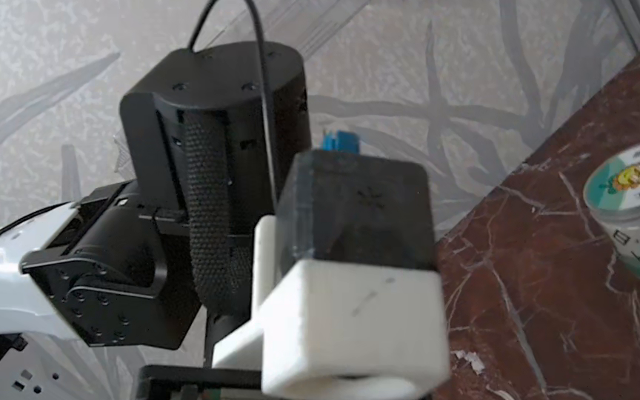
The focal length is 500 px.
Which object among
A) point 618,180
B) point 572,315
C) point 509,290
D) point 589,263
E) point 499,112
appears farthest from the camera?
point 499,112

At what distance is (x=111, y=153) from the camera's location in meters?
0.676

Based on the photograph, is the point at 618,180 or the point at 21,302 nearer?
the point at 21,302

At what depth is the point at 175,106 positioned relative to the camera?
0.589 ft

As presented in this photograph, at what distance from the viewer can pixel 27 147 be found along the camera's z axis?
654mm

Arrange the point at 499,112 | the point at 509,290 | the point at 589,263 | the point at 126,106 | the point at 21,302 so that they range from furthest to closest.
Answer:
the point at 499,112 → the point at 509,290 → the point at 589,263 → the point at 21,302 → the point at 126,106

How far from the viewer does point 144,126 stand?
0.193 metres

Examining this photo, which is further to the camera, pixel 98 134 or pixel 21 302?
pixel 98 134

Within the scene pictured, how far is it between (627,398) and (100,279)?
1.316ft

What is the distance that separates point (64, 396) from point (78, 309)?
189mm

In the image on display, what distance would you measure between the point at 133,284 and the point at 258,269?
0.132m

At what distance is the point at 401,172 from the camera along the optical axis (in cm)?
11.0

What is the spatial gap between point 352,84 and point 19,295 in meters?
0.548

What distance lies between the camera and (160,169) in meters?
0.200

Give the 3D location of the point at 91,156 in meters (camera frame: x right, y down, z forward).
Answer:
(-0.314, -0.053, 0.672)

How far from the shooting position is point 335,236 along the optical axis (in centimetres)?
9.8

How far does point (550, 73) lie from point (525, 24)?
3.08 inches

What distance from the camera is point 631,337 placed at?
17.10 inches

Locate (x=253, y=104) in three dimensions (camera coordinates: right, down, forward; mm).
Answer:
(-24, -31, 177)

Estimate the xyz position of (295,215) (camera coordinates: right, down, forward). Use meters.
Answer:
(-0.005, 0.003, 0.101)

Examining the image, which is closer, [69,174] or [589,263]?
[589,263]

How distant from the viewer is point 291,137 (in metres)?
0.188

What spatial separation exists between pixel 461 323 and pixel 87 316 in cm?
44.9
